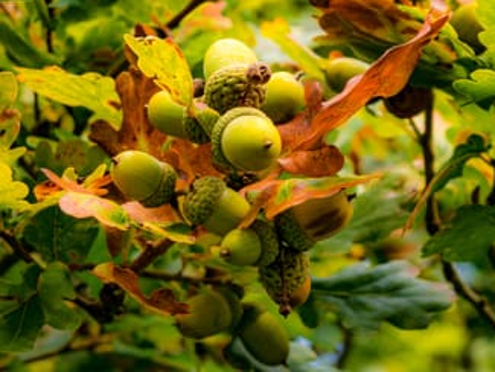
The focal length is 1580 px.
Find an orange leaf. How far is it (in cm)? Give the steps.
Position in the image: (361, 90)
Opposite edges: (284, 147), (448, 19)
Size in pixels = sqrt((448 - 284)^2 + (147 - 19)^2) = 208 px
True size: about 6.0 cm
Depth = focal length * true size / size in pixels = 1580 * 6.0 / 208 = 45.6 cm
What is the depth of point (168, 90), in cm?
45.9
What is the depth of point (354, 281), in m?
0.553
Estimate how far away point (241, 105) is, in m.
0.461
